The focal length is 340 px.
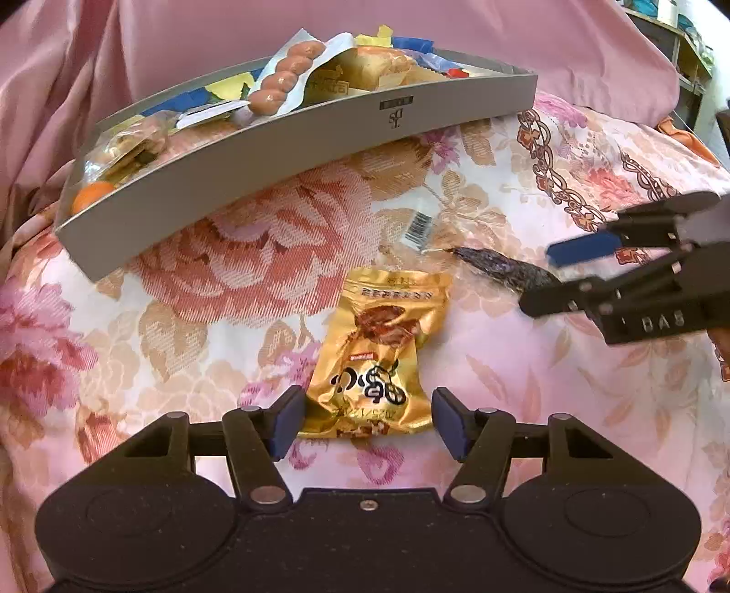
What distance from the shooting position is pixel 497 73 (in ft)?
0.79

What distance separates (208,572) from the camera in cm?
3.7

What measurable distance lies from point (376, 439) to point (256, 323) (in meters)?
0.09

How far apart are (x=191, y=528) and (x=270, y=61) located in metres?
0.25

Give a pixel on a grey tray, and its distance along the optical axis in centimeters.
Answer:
(320,141), 15.2 centimeters

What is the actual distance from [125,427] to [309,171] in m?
0.18

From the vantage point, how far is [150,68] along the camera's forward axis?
0.795ft

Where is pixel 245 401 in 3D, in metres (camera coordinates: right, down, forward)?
(-0.062, 0.044, 0.159)

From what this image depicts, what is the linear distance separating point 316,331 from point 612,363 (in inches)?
7.05

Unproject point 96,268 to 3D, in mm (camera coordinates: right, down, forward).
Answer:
(-126, -21, 120)

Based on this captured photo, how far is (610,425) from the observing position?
14.5 centimetres

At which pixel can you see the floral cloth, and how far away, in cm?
[228, 319], 17.7 cm

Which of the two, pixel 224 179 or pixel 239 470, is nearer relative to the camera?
pixel 239 470

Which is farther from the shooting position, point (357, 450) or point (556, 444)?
point (357, 450)

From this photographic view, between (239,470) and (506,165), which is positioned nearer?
(239,470)

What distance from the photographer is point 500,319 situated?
7.36 inches

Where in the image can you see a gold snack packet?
(378, 346)

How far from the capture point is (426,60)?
28.4cm

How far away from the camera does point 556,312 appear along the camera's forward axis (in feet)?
0.53

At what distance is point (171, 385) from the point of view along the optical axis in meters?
0.16
